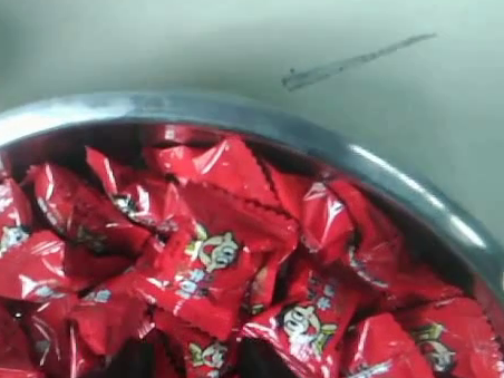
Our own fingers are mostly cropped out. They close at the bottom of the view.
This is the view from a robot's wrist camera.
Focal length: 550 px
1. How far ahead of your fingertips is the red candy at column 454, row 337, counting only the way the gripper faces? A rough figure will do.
Roughly 3 cm.
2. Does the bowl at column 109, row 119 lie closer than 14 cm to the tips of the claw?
Yes.
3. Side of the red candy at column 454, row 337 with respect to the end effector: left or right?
I'm going with right.
